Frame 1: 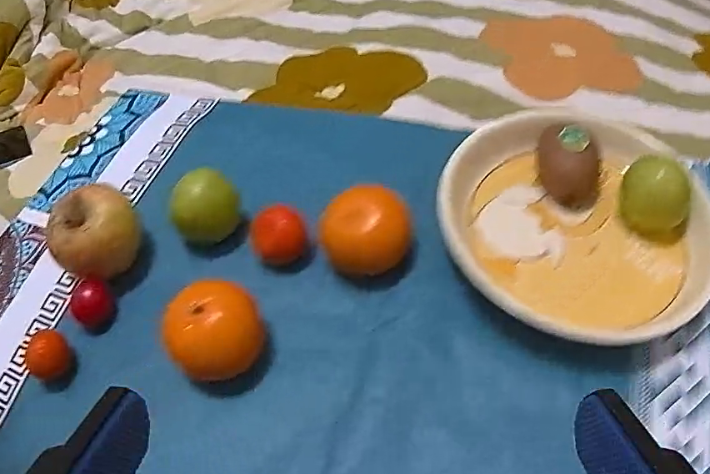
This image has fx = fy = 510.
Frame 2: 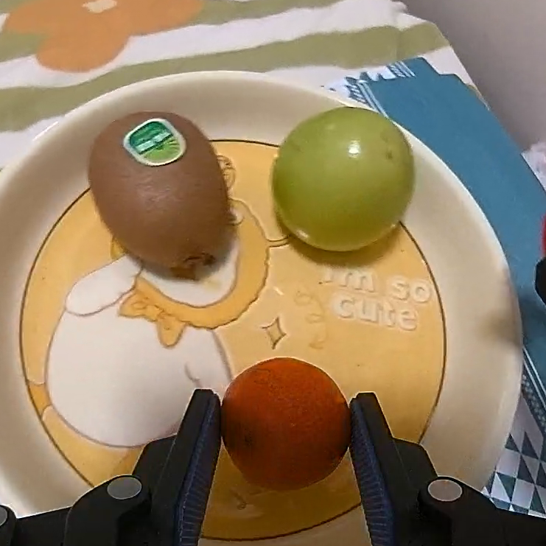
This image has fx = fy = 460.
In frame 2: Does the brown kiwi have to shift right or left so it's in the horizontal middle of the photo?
right
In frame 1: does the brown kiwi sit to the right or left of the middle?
right
